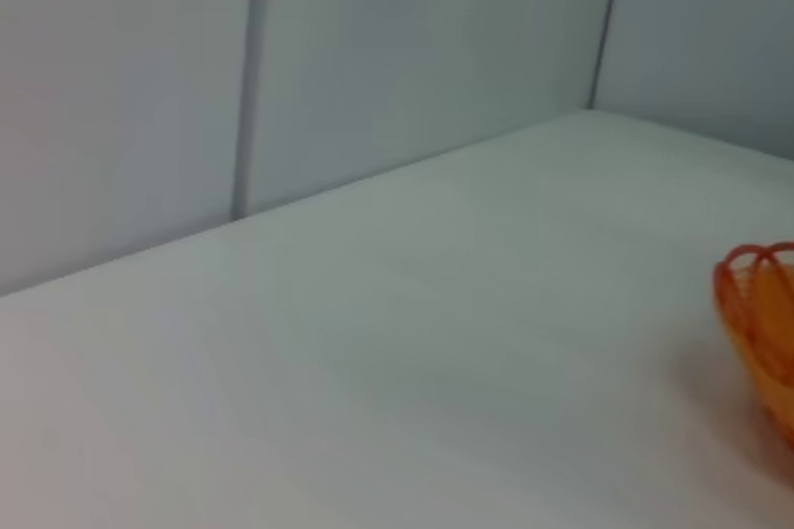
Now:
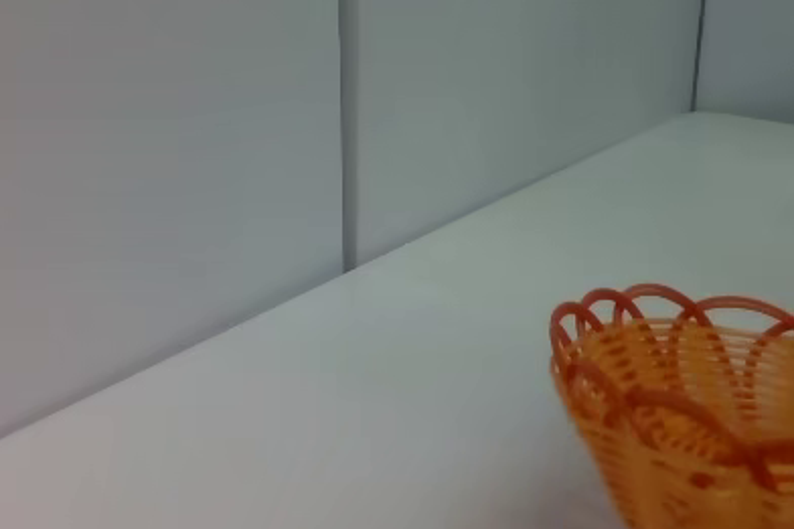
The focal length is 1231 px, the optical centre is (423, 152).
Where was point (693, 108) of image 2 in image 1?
[592, 105]
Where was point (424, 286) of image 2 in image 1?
[309, 243]
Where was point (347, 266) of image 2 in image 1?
[236, 214]
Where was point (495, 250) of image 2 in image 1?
[383, 216]
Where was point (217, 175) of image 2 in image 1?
[113, 108]
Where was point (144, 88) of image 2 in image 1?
[47, 10]
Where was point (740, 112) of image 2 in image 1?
[635, 115]
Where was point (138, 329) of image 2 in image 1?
[16, 252]
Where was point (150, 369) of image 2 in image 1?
[25, 294]
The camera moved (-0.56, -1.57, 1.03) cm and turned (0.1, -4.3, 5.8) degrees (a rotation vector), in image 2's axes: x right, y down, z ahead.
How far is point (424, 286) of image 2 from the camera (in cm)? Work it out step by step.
Match in image 1: (309, 243)
Lens distortion: small
With the camera's turn undone = (309, 243) rotated by (-0.1, 4.3, -5.8) degrees = (411, 251)
Disparity in y = 251 - 286 = -35 px
Pixels from centre = 251 - 152 = 99 px
Depth = (focal length * move down - pixels from centre * move ahead) / disparity = (1231 * (-1.57) - 99 * 1.03) / (-35) = (-1932.67 - 101.97) / (-35) = -2034.64 / (-35) = 58.1 cm
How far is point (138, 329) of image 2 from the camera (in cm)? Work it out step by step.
Match in image 1: (16, 252)
Lens distortion: small
With the camera's turn undone = (16, 252) rotated by (-0.1, 4.3, -5.8) degrees = (128, 287)
Disparity in y = 287 - 329 = -42 px
Pixels from centre = 287 - 152 = 135 px
Depth = (focal length * move down - pixels from centre * move ahead) / disparity = (1231 * (-1.57) - 135 * 1.03) / (-42) = (-1932.67 - 139.05) / (-42) = -2071.72 / (-42) = 49.3 cm
